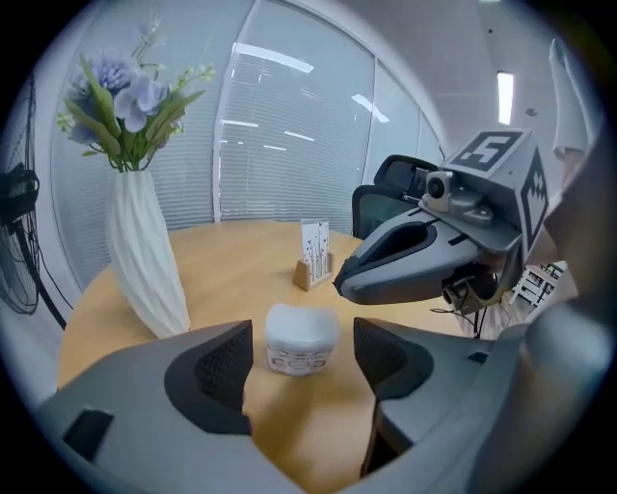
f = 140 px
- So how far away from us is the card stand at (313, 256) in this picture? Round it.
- The distance from the camera to the card stand at (313, 256) is 12 in.
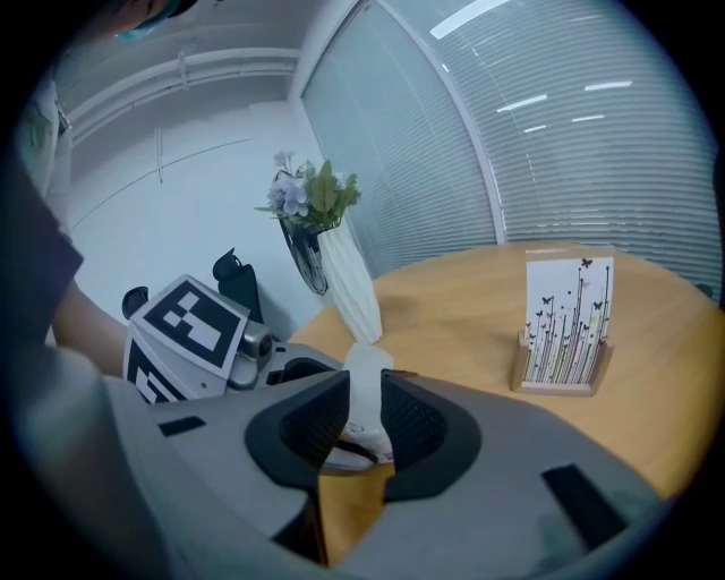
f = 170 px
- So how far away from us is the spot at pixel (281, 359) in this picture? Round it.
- The distance from the camera to the spot at pixel (281, 359) is 6 in.
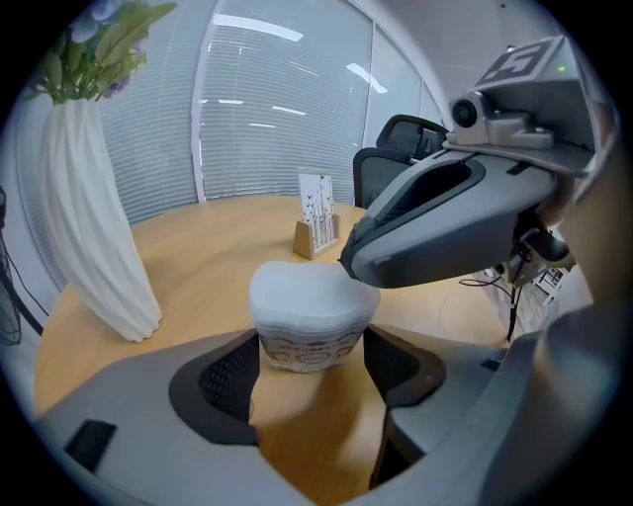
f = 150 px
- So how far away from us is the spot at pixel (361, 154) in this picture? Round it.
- The distance from the camera to the spot at pixel (361, 154) is 22 in.
